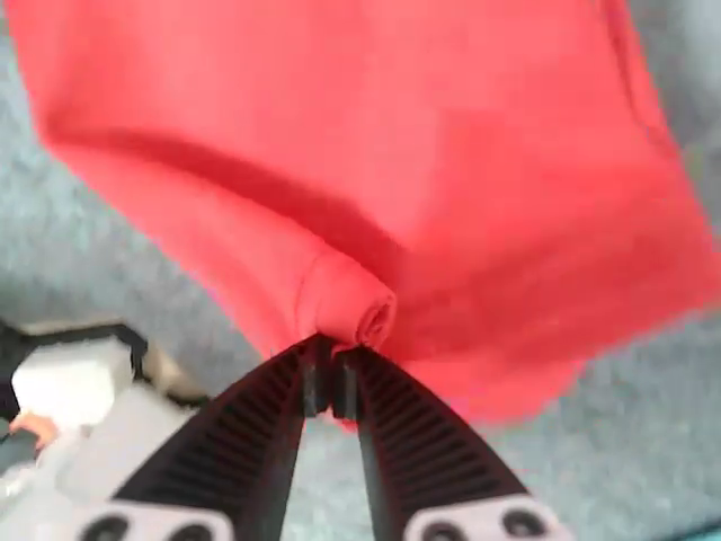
Input: Between the surface at (58, 253) and the surface at (674, 351), how far is it?
Output: 232 mm
Input: From where this photo was taken, how far away is the surface at (58, 253)?
Output: 203 mm
Input: What is the depth separation between the surface at (493, 150) and the surface at (145, 373), the farther of the two?
Output: 101 mm
Input: hey which is further back, the surface at (598, 519) or the surface at (536, 136)
Output: The surface at (598, 519)
Input: Of the surface at (195, 339) and the surface at (674, 351), which lies nearer to the camera?
Output: The surface at (674, 351)
